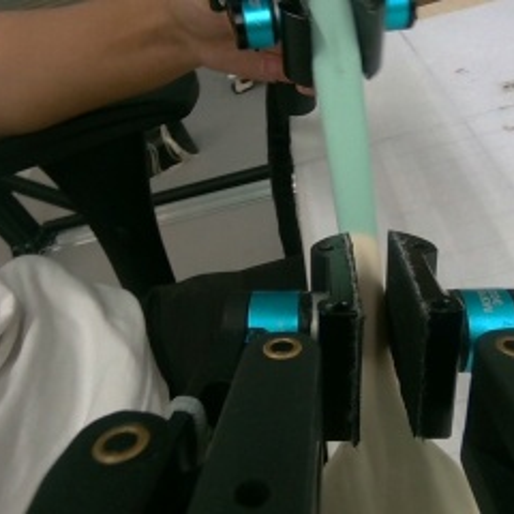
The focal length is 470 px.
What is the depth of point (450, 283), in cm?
22.7
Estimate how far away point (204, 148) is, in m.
1.710
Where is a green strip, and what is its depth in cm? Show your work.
Position in the image: (339, 78)
Edge pixels: (322, 119), (364, 115)
Span in pixels = sqrt((364 - 322)^2 + (119 - 115)^2) = 42 px
Physical span ≈ 1.1 cm
Depth = focal length * physical span / span in pixels = 470 * 1.1 / 42 = 12.3 cm
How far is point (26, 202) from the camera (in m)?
1.481
